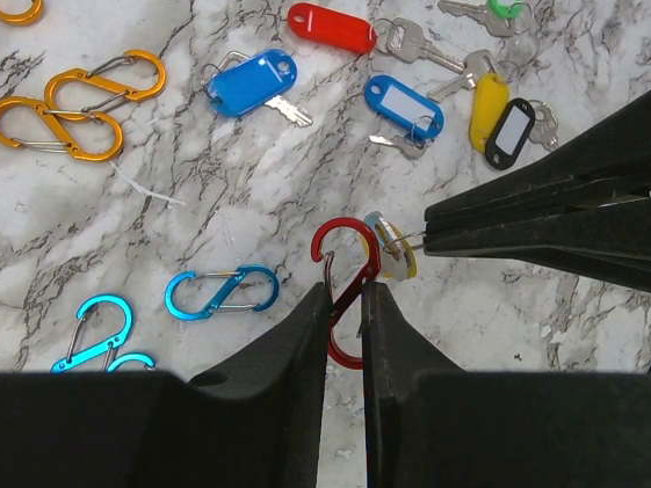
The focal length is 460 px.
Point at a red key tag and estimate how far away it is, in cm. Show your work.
Location: (312, 22)
Endpoints: (288, 15), (374, 39)
Size in pixels = sqrt((374 - 288)^2 + (39 - 15)^2) = 89 px
True size: about 4.7 cm
Depth = focal length * true size / size in pixels = 460 * 4.7 / 89 = 24.3 cm
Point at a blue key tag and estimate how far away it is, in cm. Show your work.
Location: (390, 97)
Endpoints: (369, 81), (440, 132)
Size in pixels = sqrt((440 - 369)^2 + (132 - 81)^2) = 87 px
True size: about 4.8 cm
Depth = focal length * true size / size in pixels = 460 * 4.8 / 87 = 25.4 cm
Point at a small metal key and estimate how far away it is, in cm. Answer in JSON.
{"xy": [479, 62], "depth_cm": 27.3}
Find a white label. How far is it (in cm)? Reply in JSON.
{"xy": [511, 132], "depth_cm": 27.3}
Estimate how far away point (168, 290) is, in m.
0.204
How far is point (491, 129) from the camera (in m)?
0.271
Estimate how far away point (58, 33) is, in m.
0.202
